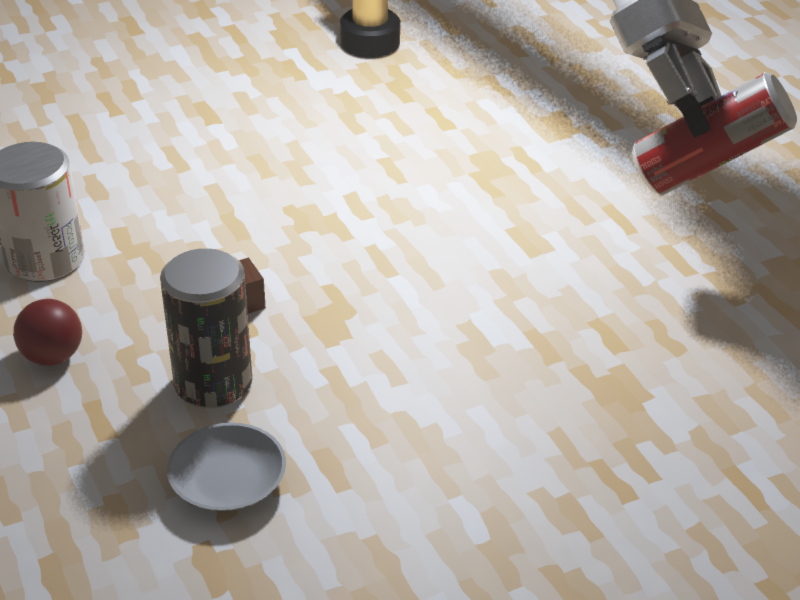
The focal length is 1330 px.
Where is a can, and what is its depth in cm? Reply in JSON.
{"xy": [725, 139], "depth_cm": 112.3}
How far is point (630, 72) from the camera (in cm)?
153.5
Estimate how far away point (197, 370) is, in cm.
107.4
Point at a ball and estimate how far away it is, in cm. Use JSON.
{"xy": [47, 332], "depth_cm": 110.4}
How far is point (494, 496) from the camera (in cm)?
103.5
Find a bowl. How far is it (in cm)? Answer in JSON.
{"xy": [226, 466], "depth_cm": 105.0}
